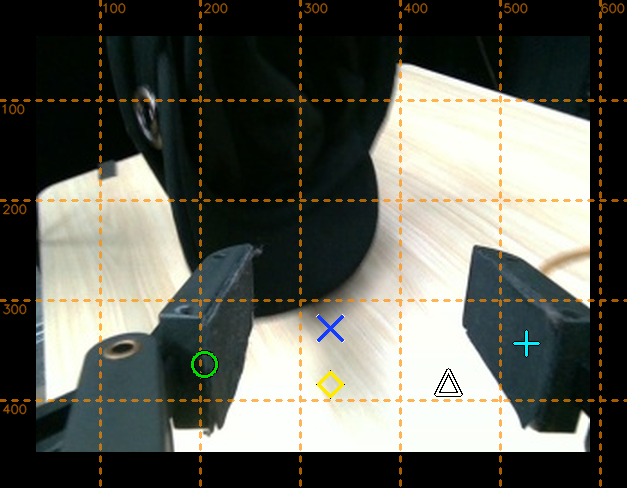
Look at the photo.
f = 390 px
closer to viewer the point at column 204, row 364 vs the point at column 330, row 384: the point at column 204, row 364
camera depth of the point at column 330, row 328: 28.5 centimeters
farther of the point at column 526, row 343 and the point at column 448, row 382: the point at column 448, row 382
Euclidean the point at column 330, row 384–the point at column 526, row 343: 19.3 centimeters
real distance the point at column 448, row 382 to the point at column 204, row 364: 21.1 centimeters
